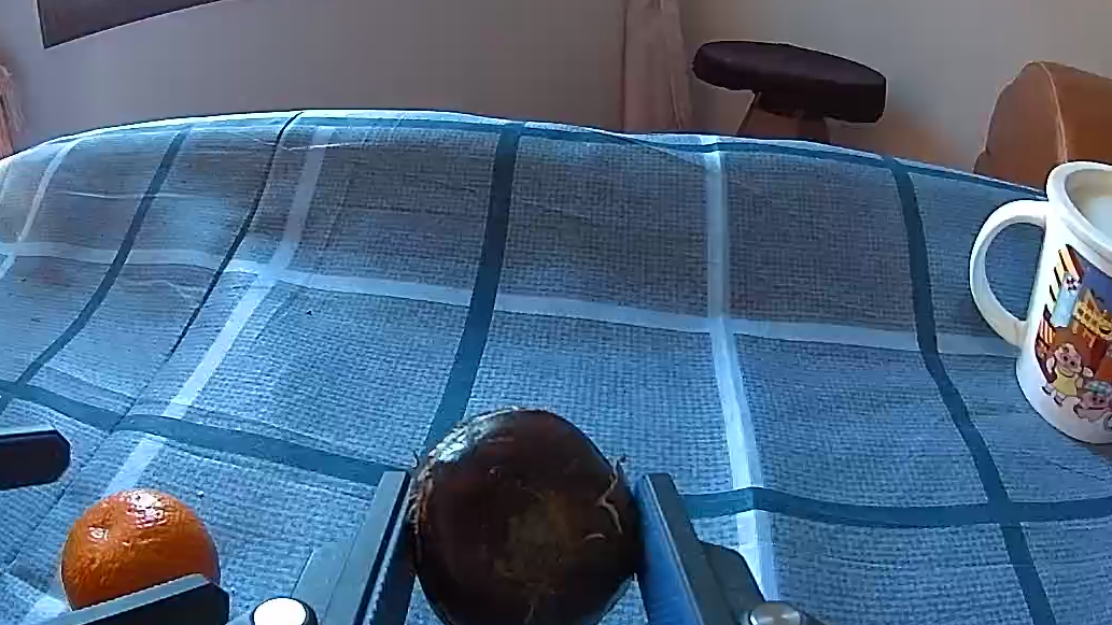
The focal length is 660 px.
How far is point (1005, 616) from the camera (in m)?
0.15
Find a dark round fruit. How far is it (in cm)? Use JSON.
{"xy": [522, 517], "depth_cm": 10.2}
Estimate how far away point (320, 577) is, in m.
0.09
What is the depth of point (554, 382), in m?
0.25
